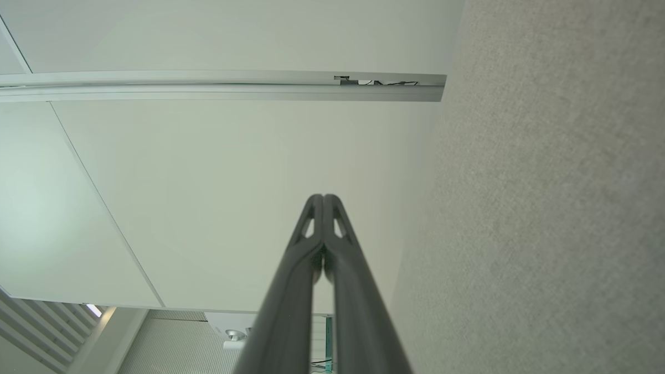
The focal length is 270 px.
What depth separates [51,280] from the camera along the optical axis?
109.0 cm

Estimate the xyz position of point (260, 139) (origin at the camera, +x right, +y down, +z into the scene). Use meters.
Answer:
(-0.192, -0.128, 0.715)

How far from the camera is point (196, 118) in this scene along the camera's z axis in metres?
0.68

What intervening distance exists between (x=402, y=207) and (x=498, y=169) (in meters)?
0.65

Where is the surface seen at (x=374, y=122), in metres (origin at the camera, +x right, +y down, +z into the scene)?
(0.106, -0.164, 0.685)

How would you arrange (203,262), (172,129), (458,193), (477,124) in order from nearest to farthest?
(477,124), (458,193), (172,129), (203,262)

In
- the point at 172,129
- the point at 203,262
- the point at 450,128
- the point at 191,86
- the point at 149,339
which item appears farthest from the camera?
the point at 149,339

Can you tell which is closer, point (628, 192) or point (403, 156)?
point (628, 192)

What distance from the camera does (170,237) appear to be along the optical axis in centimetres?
93.7

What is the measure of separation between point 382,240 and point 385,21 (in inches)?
26.06

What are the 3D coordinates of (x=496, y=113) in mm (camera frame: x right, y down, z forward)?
(135, -60, 222)

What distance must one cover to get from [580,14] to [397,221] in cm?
77.7

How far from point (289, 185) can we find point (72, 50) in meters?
0.61

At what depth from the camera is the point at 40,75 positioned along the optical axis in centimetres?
61.7

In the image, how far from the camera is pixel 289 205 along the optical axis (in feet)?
2.79

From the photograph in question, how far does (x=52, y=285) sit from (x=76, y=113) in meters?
0.95

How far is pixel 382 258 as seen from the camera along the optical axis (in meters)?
1.00

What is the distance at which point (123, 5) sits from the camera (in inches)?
20.87

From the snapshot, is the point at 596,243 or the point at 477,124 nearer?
the point at 596,243

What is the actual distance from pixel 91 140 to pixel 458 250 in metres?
0.93

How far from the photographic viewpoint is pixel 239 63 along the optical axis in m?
0.60

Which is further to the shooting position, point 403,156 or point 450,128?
point 403,156

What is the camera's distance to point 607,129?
0.13m
